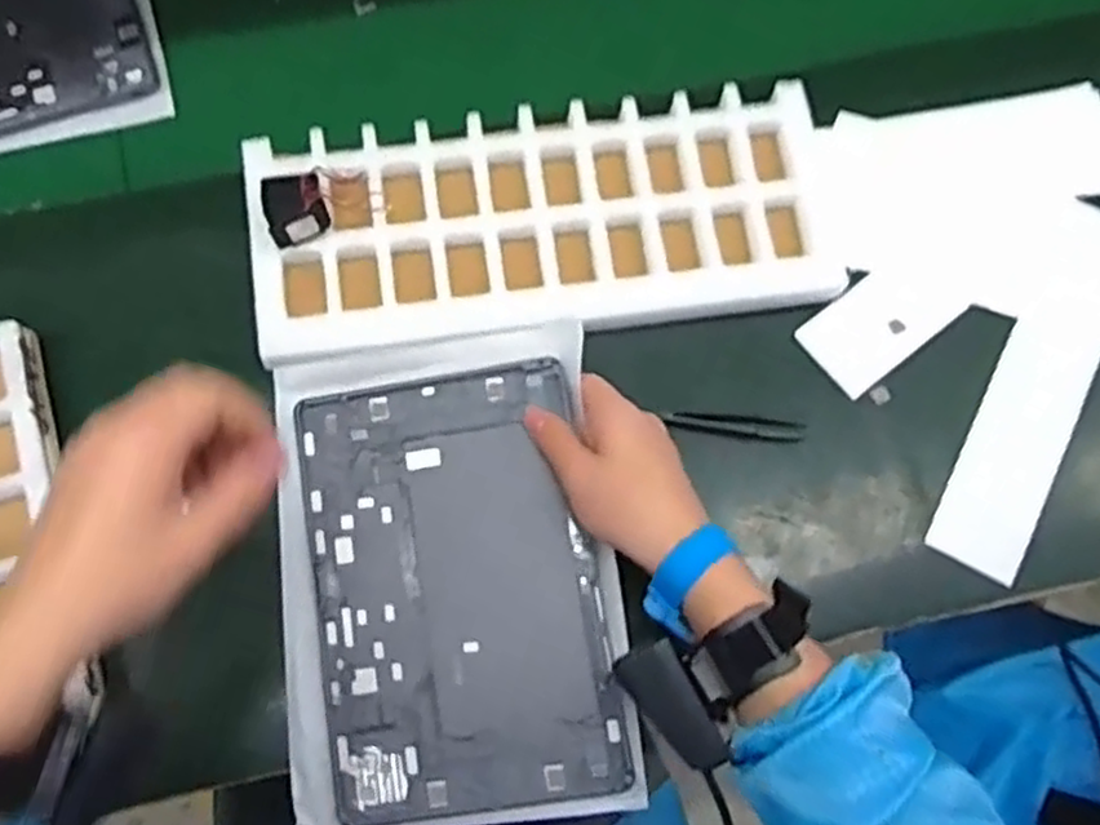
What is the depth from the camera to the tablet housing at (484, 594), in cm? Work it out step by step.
Edges: (449, 374), (449, 824)
True span parallel to the image plane ≈ 26.6 cm
Span in pixels = 824 - 374 = 450 px
Focal length ≈ 910 px
Distance = focal length * true span / span in pixels = 910 * 26.6 / 450 = 53.8 cm
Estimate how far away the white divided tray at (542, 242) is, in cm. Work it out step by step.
Edges: (250, 254), (812, 187)
True span parallel to the image plane ≈ 36.7 cm
Span in pixels = sqrt((812 - 250)^2 + (254 - 187)^2) = 566 px
Distance = focal length * true span / span in pixels = 910 * 36.7 / 566 = 59.0 cm
